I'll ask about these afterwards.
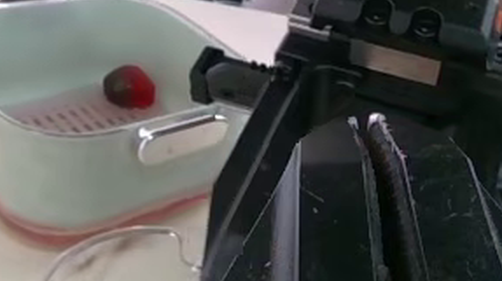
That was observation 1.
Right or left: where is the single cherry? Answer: left
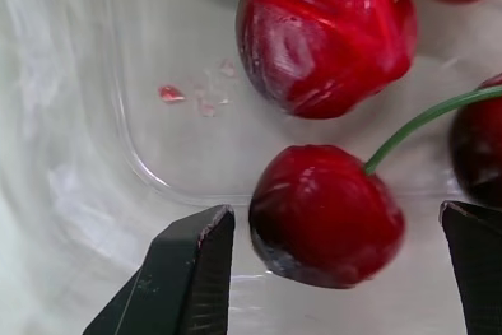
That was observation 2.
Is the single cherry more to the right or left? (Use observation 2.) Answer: right
